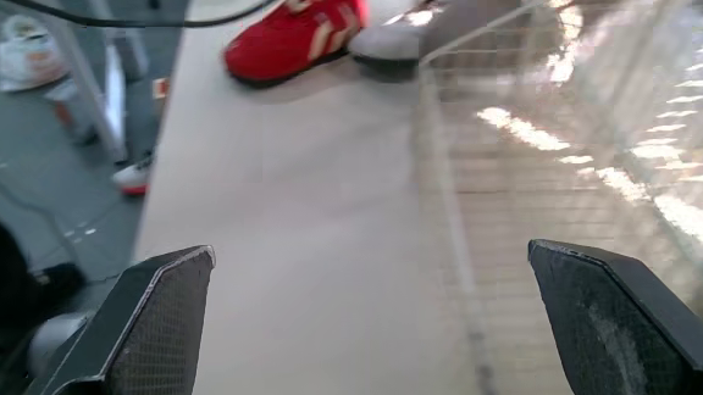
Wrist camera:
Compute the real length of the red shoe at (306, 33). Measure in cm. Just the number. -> 15.3
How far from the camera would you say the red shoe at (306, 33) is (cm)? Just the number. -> 45.7
